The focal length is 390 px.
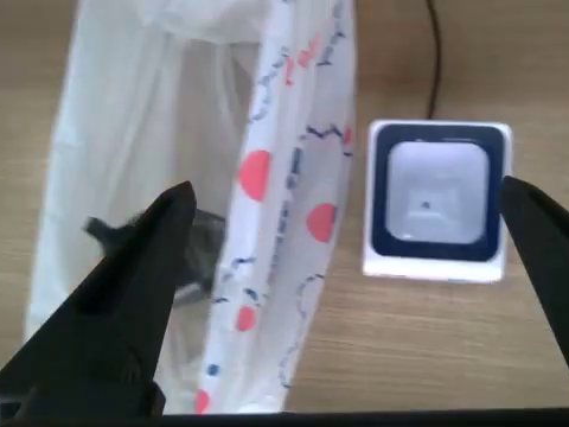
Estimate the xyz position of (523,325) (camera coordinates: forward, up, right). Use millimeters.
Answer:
(263, -80, 171)

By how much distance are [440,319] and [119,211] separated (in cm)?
24.8

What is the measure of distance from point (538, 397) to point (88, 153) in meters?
0.35

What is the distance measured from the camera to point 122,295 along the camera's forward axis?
0.08m

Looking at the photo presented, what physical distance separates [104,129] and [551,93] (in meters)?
0.34

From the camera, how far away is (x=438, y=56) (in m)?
0.31

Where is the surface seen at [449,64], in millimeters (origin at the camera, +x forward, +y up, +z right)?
(303, 121, 135)

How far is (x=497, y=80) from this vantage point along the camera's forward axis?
0.29 m

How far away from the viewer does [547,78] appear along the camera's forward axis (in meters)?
0.29

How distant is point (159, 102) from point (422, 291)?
0.821 ft

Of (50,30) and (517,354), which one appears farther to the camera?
(50,30)

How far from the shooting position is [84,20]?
26.5cm

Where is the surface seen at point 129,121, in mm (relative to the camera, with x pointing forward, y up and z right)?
(301, 70, -116)

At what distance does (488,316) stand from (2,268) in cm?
39.8

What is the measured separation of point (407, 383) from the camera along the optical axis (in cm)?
27.3

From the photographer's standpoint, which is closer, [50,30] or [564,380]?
[564,380]

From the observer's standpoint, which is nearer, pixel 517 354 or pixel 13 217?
pixel 517 354

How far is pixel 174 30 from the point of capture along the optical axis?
0.966 feet

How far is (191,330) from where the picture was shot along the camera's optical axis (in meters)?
0.31

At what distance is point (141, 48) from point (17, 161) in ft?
0.54

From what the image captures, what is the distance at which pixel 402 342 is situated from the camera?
278 mm
